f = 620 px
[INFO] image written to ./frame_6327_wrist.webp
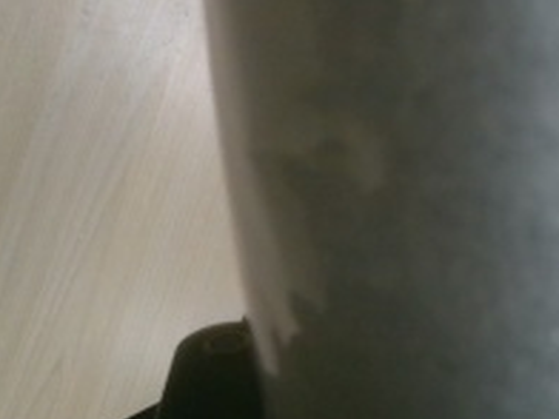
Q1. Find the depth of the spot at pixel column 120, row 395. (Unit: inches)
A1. 15.9 in.

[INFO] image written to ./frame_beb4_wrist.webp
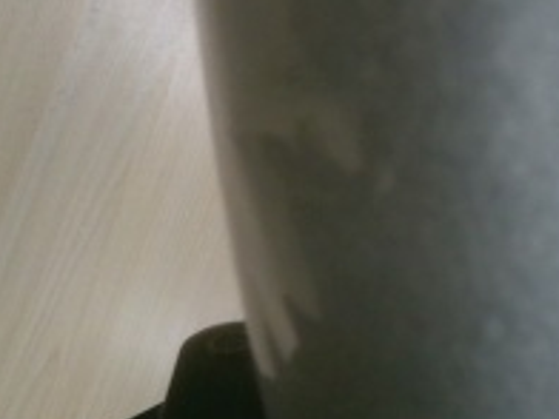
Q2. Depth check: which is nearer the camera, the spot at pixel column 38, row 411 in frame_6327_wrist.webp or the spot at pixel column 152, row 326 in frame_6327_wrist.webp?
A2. The spot at pixel column 38, row 411 in frame_6327_wrist.webp.

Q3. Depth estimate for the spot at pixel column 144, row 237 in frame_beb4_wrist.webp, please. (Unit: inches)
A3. 14.1 in.

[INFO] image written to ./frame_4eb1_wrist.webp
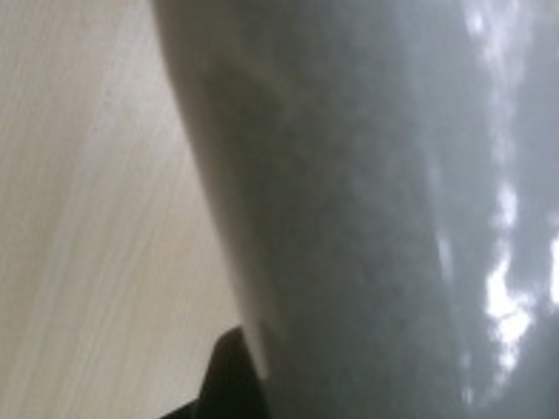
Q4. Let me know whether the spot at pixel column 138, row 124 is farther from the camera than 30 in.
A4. No.

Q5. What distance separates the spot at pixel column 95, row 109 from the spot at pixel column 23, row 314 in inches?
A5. 3.3 in.

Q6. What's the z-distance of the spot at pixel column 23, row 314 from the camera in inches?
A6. 10.4 in.

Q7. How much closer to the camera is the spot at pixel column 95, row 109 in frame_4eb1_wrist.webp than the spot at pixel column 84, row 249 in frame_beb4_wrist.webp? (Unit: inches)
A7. 1.8 in.

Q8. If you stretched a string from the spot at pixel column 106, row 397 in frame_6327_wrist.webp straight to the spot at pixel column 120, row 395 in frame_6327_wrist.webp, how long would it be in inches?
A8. 0.6 in.

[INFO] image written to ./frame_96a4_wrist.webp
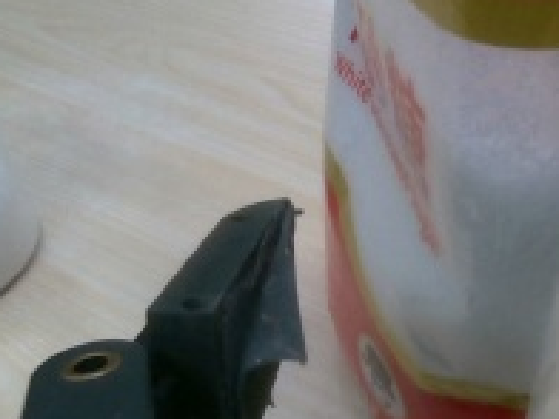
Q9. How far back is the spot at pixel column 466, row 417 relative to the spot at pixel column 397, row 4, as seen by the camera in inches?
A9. 1.1 in.

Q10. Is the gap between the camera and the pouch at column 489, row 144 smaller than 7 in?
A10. Yes.

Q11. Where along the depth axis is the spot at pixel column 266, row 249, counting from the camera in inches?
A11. 3.5 in.

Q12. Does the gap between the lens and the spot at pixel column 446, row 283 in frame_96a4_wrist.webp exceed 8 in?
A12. No.

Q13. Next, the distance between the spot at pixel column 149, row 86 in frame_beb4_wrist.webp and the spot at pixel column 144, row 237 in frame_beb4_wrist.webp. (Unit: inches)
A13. 3.6 in.

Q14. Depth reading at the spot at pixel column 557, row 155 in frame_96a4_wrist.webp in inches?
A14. 2.8 in.

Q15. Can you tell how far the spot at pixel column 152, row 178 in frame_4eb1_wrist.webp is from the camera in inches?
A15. 12.3 in.

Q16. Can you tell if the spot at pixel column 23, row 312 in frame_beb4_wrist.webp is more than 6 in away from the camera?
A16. Yes.

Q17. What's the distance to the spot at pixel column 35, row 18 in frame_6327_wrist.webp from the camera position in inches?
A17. 9.0 in.

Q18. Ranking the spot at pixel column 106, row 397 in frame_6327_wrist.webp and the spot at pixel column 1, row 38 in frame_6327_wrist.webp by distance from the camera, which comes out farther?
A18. The spot at pixel column 106, row 397 in frame_6327_wrist.webp.

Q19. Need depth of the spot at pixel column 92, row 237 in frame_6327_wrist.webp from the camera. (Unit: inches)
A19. 12.1 in.

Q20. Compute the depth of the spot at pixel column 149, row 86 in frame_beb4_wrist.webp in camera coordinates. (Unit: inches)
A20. 11.9 in.

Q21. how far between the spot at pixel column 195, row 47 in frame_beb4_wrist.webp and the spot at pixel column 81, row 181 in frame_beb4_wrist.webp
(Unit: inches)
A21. 3.4 in.

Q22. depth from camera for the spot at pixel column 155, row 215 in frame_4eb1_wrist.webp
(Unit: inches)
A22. 12.7 in.

